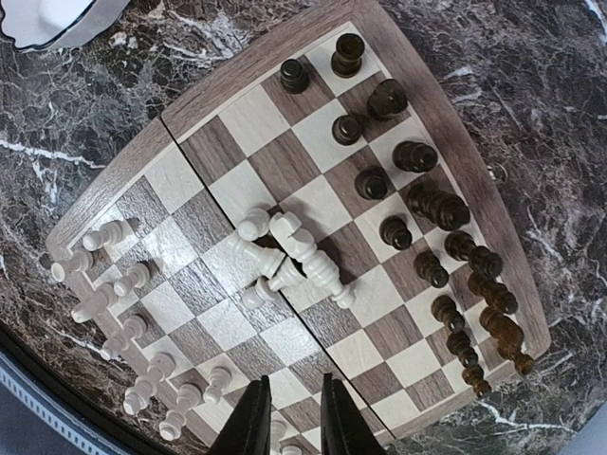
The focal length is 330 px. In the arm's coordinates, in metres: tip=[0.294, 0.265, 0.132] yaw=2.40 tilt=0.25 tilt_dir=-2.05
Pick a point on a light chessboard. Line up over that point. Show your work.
Light chessboard: pixel (260, 149)
Going straight down, the gripper lands at: (307, 284)
Offset right in the picture ≈ -0.026 m
Offset up in the picture ≈ 0.078 m
Picture right, in the arm's axes = (cos(yaw), sin(yaw)) = (cos(2.40), sin(2.40)) = (-0.737, 0.675)
Picture up, in the arm's axes = (-sin(yaw), cos(yaw)) = (-0.675, -0.737)
Move = offset right × picture right + offset up × picture up = -0.026 × (-0.737, 0.675) + 0.078 × (-0.675, -0.737) = (-0.033, -0.075) m
New position = tip + move = (0.294, 0.265) + (-0.033, -0.075) = (0.261, 0.190) m
Distance to move = √((-0.033)² + (-0.075)²) = 0.082 m
Lined up to begin with (within 0.02 m)? 0.082 ≥ 0.02, so no
